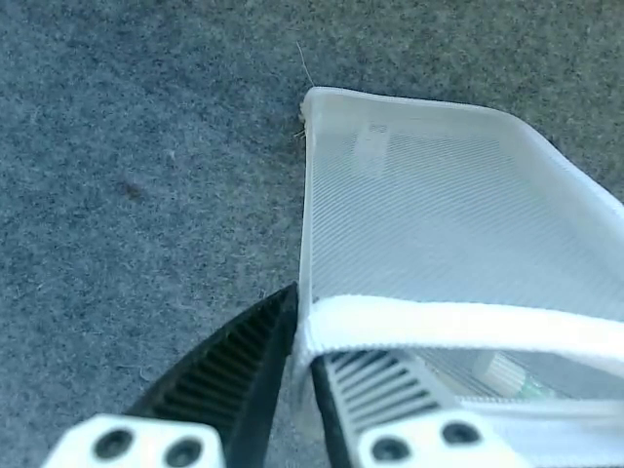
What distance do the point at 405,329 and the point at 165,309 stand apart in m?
0.183

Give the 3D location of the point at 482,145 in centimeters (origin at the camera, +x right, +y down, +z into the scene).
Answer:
(10.0, -5.0, 26.1)

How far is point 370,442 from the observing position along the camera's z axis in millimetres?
73

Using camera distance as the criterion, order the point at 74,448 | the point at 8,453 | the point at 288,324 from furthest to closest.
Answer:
1. the point at 8,453
2. the point at 288,324
3. the point at 74,448

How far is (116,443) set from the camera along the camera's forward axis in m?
0.075

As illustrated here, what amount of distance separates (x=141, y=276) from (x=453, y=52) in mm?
244

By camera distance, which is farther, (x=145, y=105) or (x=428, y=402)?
(x=145, y=105)

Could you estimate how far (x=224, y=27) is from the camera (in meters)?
0.281

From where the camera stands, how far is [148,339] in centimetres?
25.2

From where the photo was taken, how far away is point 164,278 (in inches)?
10.13

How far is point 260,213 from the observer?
26.6 cm

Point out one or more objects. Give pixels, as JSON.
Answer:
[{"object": "clear mesh pouch", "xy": [443, 219]}]

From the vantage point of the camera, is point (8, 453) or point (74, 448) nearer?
point (74, 448)

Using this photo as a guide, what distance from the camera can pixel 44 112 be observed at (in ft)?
0.864

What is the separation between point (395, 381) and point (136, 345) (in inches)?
7.83

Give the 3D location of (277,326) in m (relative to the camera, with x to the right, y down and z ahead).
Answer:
(-0.010, 0.025, 0.117)

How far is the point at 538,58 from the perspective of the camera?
0.298 m

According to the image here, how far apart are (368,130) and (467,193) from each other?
0.219ft
